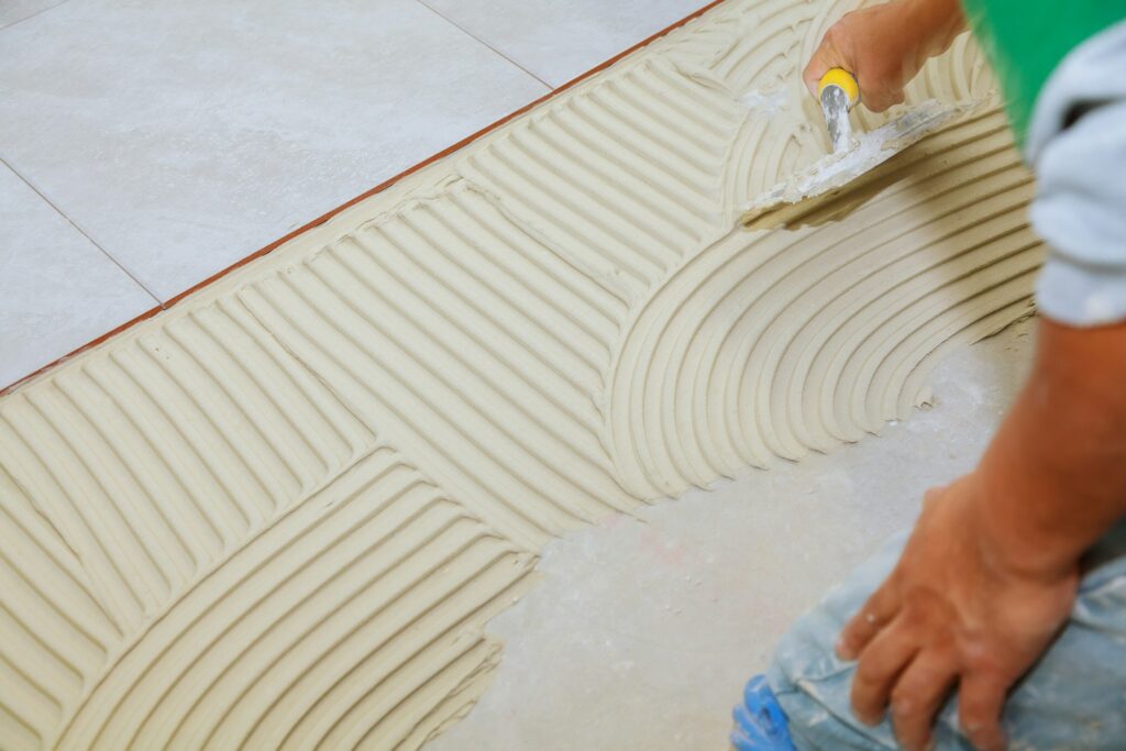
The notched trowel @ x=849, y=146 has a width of 0.1 m.
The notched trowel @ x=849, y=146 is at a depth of 1.9 m.
